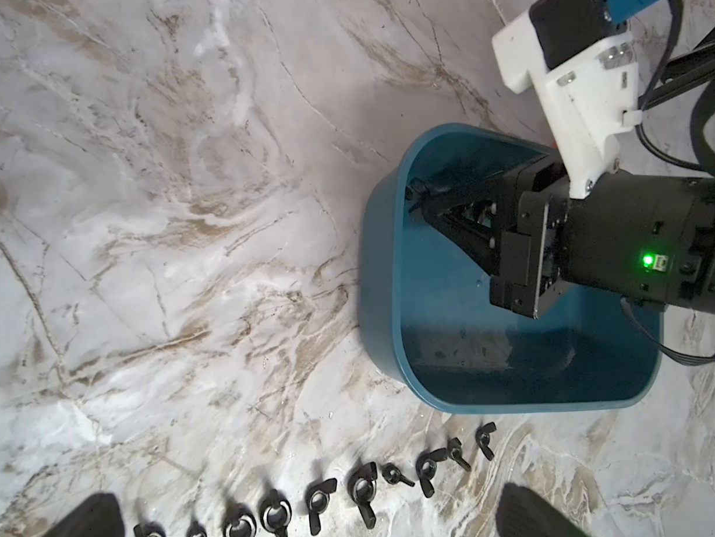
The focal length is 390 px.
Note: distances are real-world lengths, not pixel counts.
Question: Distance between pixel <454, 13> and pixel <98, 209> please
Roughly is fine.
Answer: around 0.31 m

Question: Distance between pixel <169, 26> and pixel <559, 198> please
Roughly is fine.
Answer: around 0.24 m

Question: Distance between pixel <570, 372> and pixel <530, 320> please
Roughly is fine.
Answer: around 0.05 m

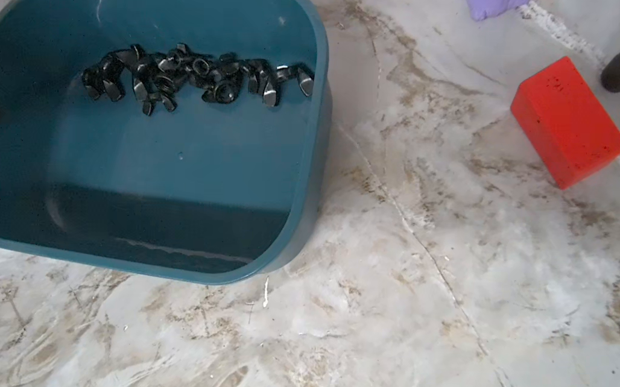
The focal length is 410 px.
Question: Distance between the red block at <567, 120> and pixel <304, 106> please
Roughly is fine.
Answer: around 0.16 m

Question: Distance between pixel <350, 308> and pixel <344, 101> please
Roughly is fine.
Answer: around 0.13 m

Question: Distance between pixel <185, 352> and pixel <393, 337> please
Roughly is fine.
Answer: around 0.14 m

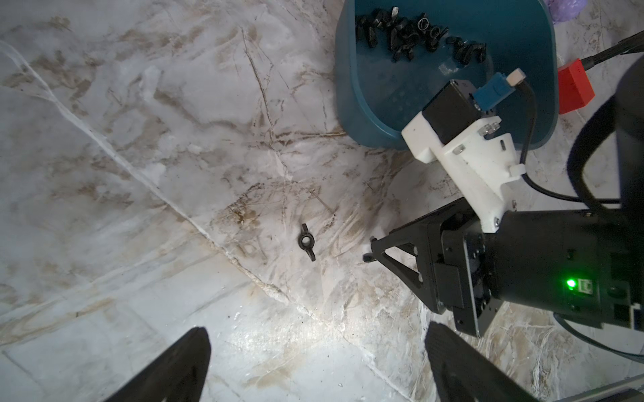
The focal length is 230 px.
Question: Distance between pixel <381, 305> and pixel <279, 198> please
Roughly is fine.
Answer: around 0.15 m

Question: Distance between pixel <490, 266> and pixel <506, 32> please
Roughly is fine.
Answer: around 0.28 m

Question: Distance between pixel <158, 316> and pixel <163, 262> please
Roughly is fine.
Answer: around 0.04 m

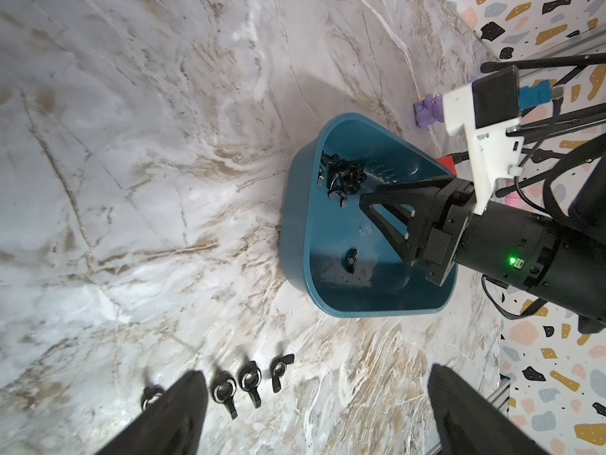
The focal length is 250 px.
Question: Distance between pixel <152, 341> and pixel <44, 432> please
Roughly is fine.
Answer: around 0.07 m

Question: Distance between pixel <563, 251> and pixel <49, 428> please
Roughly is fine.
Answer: around 0.34 m

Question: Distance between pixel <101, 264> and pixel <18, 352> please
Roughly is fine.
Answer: around 0.06 m

